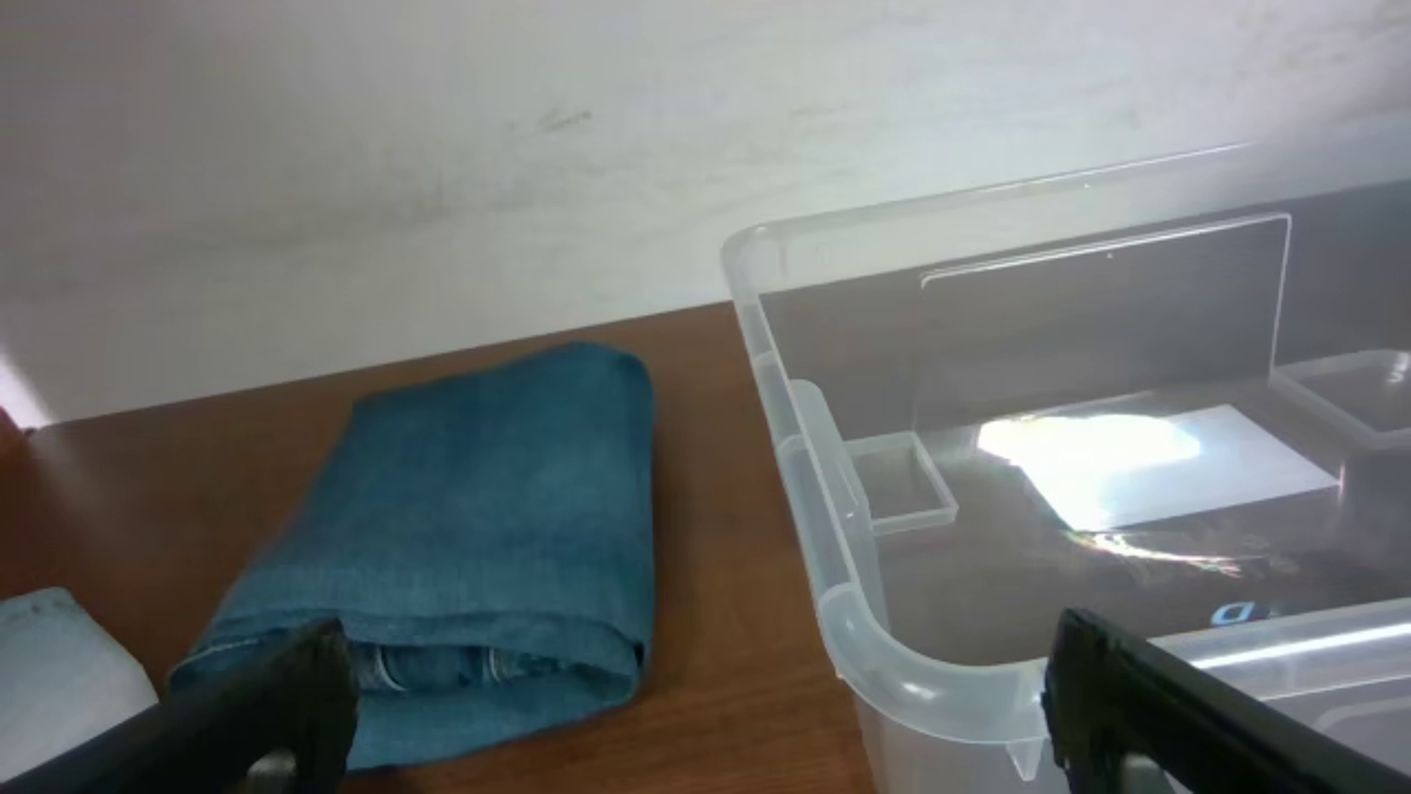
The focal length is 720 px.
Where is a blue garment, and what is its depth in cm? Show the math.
Pixel: (464, 543)
Endpoints: (208, 628), (649, 514)
Size in the image = √((649 − 208)² + (628 − 514)²) = 455 px
True size ≈ 19.2 cm
Distance = focal length × true size / size in the image = 720 × 19.2 / 455 = 30.4 cm
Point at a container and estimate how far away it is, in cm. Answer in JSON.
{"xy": [1081, 360], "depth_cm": 39.2}
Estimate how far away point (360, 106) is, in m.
0.535
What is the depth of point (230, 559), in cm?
42.0
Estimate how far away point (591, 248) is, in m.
0.599
